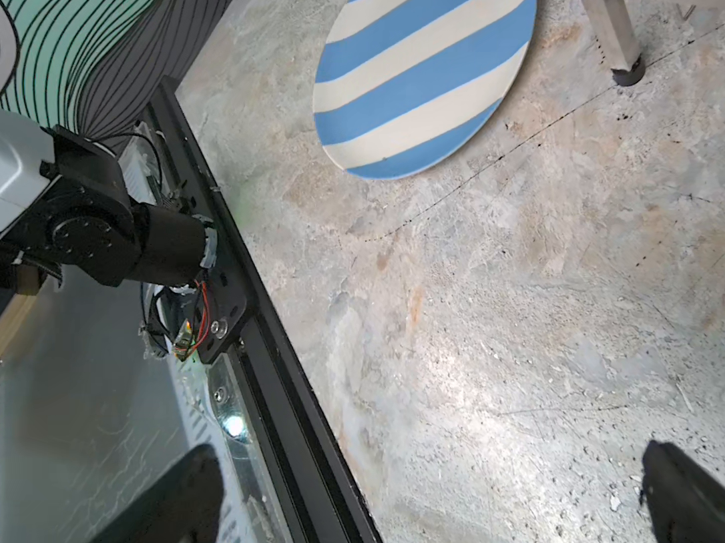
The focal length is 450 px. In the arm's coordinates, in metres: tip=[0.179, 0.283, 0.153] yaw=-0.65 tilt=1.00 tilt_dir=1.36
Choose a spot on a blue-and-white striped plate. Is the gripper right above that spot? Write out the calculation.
Blue-and-white striped plate: at (431, 32)
Spot straight below the gripper: (600, 436)
Gap right in the picture ≈ -0.084 m
Gap up in the picture ≈ 0.262 m
Picture right, in the arm's axes = (cos(yaw), sin(yaw)) = (cos(-0.65), sin(-0.65)) = (0.796, -0.605)
Picture up, in the arm's axes = (-sin(yaw), cos(yaw)) = (0.605, 0.796)
Move = gap right * picture right + gap up * picture up = -0.084 * (0.796, -0.605) + 0.262 * (0.605, 0.796) = (0.092, 0.259) m
Goal = tip + move = (0.179, 0.283) + (0.092, 0.259) = (0.271, 0.542) m
Distance to move = sqrt(0.092^2 + 0.259^2) = 0.275 m
Lined up (within 0.02 m)? 0.275 >= 0.02, so no
